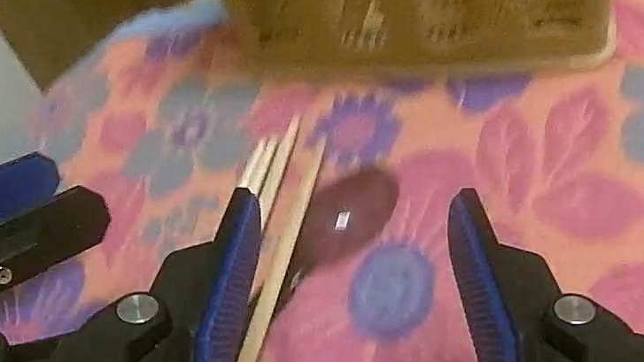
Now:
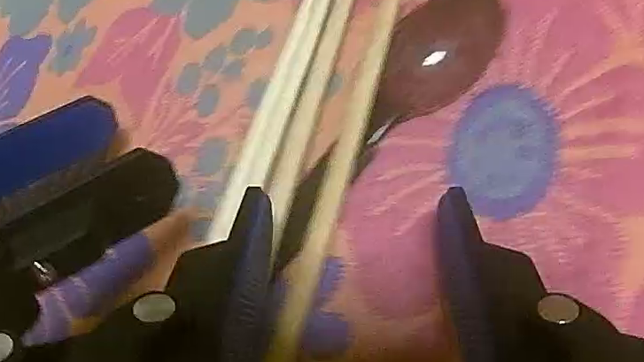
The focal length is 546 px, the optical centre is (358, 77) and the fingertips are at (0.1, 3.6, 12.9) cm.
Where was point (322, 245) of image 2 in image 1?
out of view
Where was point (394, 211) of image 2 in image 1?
[309, 335]
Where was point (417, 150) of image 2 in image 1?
[325, 291]
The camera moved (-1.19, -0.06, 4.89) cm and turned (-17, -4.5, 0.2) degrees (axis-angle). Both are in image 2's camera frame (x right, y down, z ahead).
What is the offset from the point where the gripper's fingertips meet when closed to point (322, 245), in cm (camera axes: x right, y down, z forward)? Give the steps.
Match in image 1: out of view, so can't triangulate
Depth by eye ~ 14.0 cm
Right of the camera ~ -1.0 cm
Down from the camera ~ 4.5 cm
From the fingertips = (right, down, depth) - fingertips = (-1.0, 4.5, 14.0) - (0.1, 3.6, 12.9) = (-1.1, 0.9, 1.1) cm
Between the fingers? maybe
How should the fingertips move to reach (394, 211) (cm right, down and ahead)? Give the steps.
Match in image 1: (309, 335)
Lens distortion: too large to triangulate
Depth by eye ~ 14.0 cm
Right of the camera = (x - centre x) * depth / focal length = (394 - 358) * 14.0 / 546 = 0.9 cm
Down from the camera = (y - centre y) * depth / focal length = (211 - 77) * 14.0 / 546 = 3.4 cm
From the fingertips = (right, down, depth) - fingertips = (0.9, 3.4, 14.0) - (0.1, 3.6, 12.9) = (0.8, -0.2, 1.1) cm
Between the fingers? maybe
